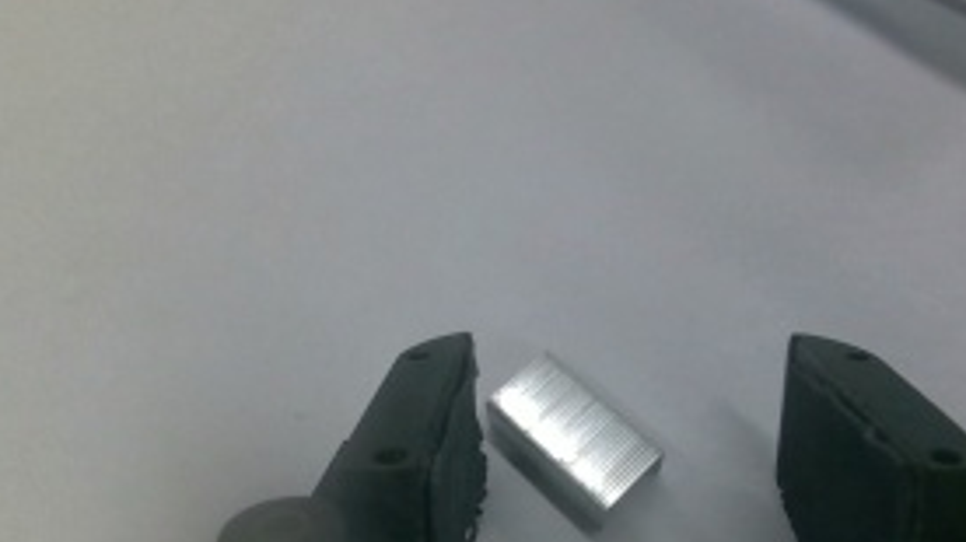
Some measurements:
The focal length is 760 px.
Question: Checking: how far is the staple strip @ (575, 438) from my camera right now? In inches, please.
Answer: 4.4 inches.

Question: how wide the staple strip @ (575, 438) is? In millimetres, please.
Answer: 16 millimetres.

